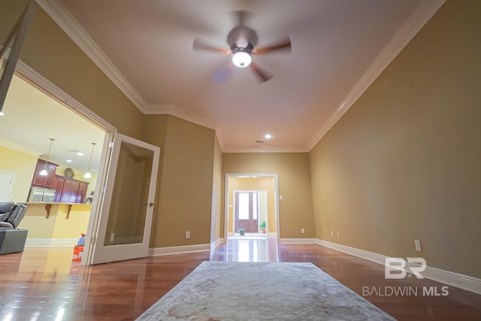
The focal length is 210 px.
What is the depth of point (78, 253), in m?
3.156
